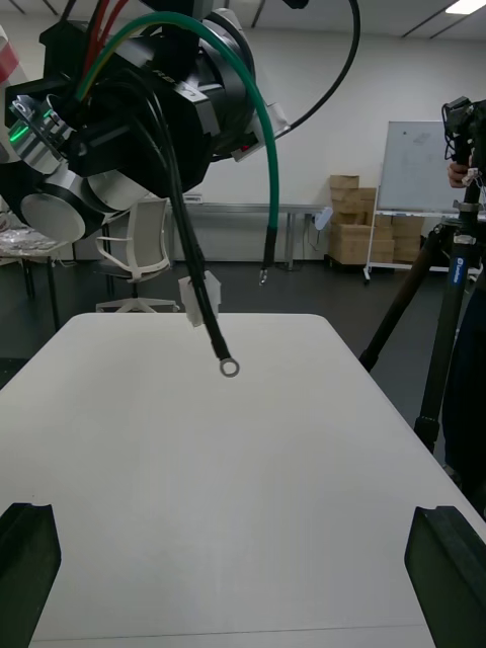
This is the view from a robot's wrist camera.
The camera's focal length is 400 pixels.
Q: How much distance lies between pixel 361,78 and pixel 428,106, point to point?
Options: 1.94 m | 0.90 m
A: 0.90 m
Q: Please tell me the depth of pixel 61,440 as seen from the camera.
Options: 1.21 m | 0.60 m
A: 0.60 m
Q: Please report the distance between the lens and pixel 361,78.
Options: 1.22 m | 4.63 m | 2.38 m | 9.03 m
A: 4.63 m
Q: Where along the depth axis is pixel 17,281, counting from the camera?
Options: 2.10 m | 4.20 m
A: 4.20 m
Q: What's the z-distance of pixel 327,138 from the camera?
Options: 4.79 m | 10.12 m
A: 4.79 m
